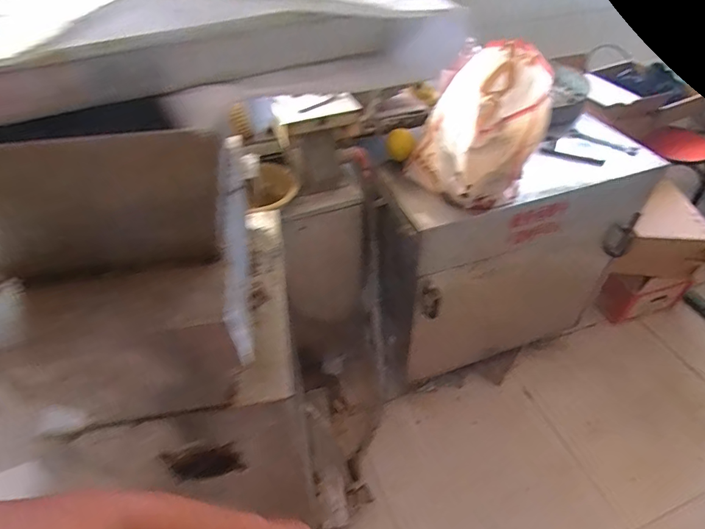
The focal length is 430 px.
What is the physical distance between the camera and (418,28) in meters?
0.360

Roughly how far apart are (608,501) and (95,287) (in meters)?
1.472

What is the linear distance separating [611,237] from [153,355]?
4.048 feet

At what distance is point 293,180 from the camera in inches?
39.33

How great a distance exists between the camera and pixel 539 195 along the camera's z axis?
39.30 inches

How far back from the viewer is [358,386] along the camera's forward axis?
1525 mm

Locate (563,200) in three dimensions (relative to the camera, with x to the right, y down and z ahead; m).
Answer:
(0.508, -0.153, 1.025)

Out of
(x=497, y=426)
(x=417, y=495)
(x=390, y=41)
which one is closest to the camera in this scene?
(x=390, y=41)

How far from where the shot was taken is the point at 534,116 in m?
0.815

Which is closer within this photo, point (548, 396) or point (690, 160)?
point (548, 396)

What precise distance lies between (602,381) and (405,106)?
4.063 feet

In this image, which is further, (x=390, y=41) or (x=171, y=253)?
(x=171, y=253)

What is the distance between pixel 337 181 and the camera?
1047mm

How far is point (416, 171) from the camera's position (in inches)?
41.14

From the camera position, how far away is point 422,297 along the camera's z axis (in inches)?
42.52

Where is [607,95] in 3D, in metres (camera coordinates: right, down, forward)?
(0.847, -0.559, 1.412)

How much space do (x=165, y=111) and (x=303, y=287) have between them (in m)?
1.026

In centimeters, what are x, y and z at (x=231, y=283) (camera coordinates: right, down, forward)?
(-13.6, 2.1, 48.1)

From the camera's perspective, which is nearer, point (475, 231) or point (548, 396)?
point (475, 231)

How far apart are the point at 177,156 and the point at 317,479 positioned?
1.110m

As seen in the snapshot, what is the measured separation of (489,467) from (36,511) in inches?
52.10

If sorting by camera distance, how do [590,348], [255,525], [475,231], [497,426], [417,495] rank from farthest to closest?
1. [590,348]
2. [497,426]
3. [417,495]
4. [475,231]
5. [255,525]

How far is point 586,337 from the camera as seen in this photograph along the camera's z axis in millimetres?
1668
